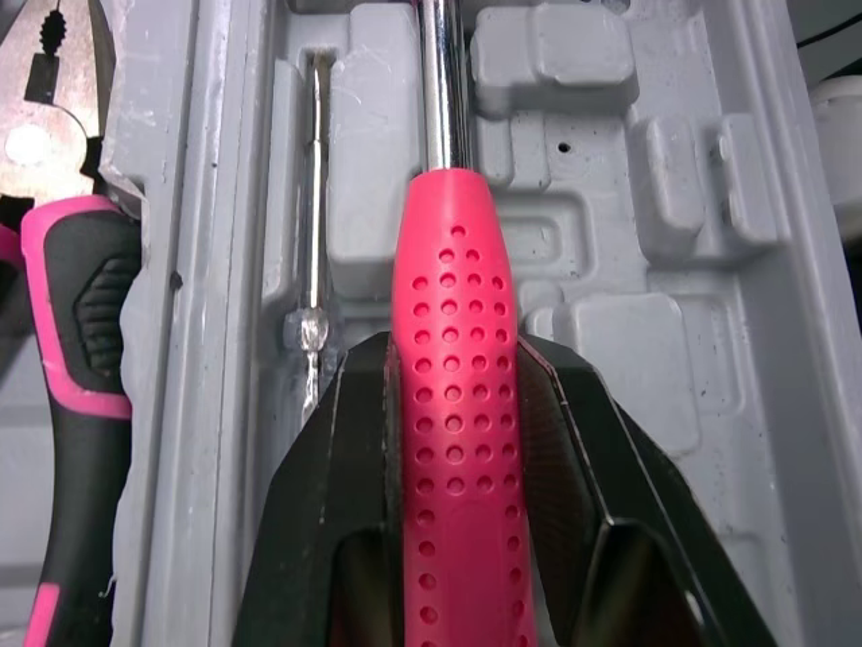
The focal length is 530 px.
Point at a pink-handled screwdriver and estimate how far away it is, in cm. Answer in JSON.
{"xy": [468, 592], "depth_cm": 8.3}
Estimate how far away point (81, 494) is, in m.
0.089
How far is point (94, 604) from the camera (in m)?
0.086
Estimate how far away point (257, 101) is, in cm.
10.5
